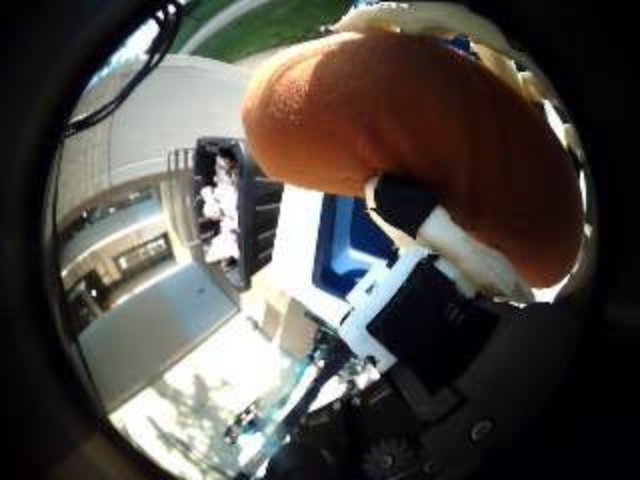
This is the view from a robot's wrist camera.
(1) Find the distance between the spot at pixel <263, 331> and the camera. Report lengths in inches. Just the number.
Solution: 106.7
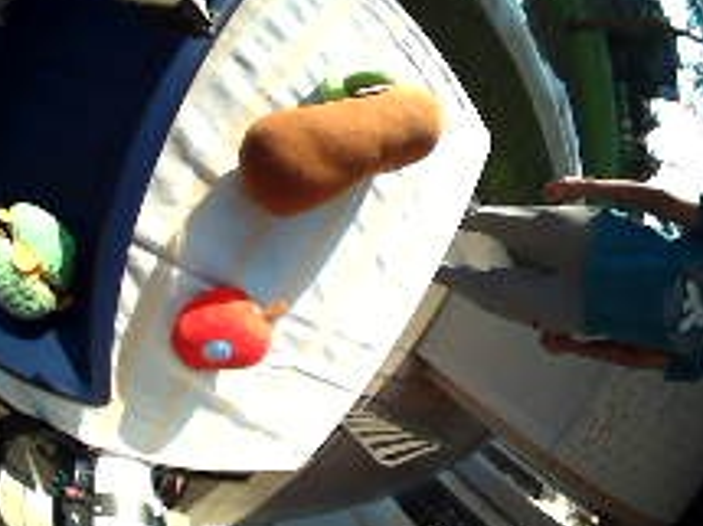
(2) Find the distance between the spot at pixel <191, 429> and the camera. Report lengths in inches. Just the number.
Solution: 9.8
